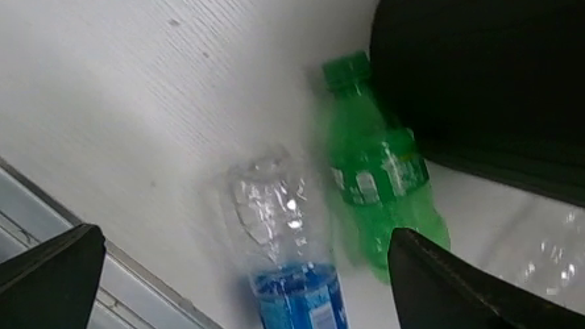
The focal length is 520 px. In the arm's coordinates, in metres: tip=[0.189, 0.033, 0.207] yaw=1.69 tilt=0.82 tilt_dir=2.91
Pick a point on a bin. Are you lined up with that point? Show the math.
Bin: at (561, 30)
Going straight down, the gripper lands at: (150, 169)
Offset right in the picture ≈ 0.140 m
Offset up in the picture ≈ 0.068 m
Picture right, in the arm's axes = (cos(yaw), sin(yaw)) = (cos(1.69), sin(1.69)) = (-0.119, 0.993)
Picture up, in the arm's axes = (-sin(yaw), cos(yaw)) = (-0.993, -0.119)
Move = offset right * picture right + offset up * picture up = 0.140 * (-0.119, 0.993) + 0.068 * (-0.993, -0.119) = (-0.084, 0.131) m
New position = tip + move = (0.189, 0.033) + (-0.084, 0.131) = (0.105, 0.164) m
Distance to move = sqrt((-0.084)^2 + 0.131^2) = 0.156 m
Lined up (within 0.02 m)? 0.156 >= 0.02, so no
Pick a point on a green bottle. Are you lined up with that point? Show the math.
Green bottle: at (377, 175)
Going straight down, the gripper lands at: (150, 169)
Offset right in the picture ≈ 0.132 m
Offset up in the picture ≈ -0.003 m
Picture right, in the arm's axes = (cos(yaw), sin(yaw)) = (cos(1.69), sin(1.69)) = (-0.119, 0.993)
Picture up, in the arm's axes = (-sin(yaw), cos(yaw)) = (-0.993, -0.119)
Move = offset right * picture right + offset up * picture up = 0.132 * (-0.119, 0.993) + (-0.003) * (-0.993, -0.119) = (-0.013, 0.131) m
New position = tip + move = (0.189, 0.033) + (-0.013, 0.131) = (0.176, 0.164) m
Distance to move = sqrt((-0.013)^2 + 0.131^2) = 0.132 m
Lined up (within 0.02 m)? 0.132 >= 0.02, so no
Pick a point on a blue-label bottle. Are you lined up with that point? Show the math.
Blue-label bottle: at (298, 313)
Going straight down, the gripper lands at: (150, 169)
Offset right in the picture ≈ 0.079 m
Offset up in the picture ≈ -0.087 m
Picture right, in the arm's axes = (cos(yaw), sin(yaw)) = (cos(1.69), sin(1.69)) = (-0.119, 0.993)
Picture up, in the arm's axes = (-sin(yaw), cos(yaw)) = (-0.993, -0.119)
Move = offset right * picture right + offset up * picture up = 0.079 * (-0.119, 0.993) + (-0.087) * (-0.993, -0.119) = (0.077, 0.089) m
New position = tip + move = (0.189, 0.033) + (0.077, 0.089) = (0.266, 0.122) m
Distance to move = sqrt(0.077^2 + 0.089^2) = 0.118 m
Lined up (within 0.02 m)? 0.118 >= 0.02, so no
